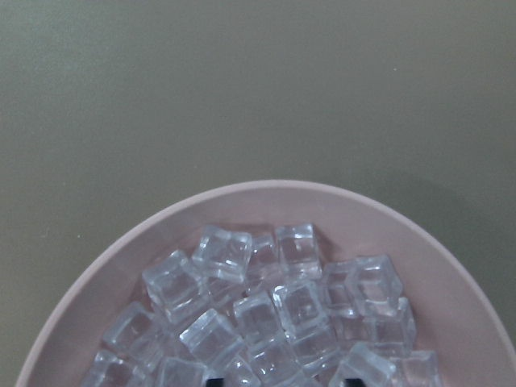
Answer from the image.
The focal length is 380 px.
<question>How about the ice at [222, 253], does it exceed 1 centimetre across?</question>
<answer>yes</answer>
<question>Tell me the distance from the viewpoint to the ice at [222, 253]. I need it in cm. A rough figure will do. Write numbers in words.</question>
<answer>nineteen centimetres</answer>
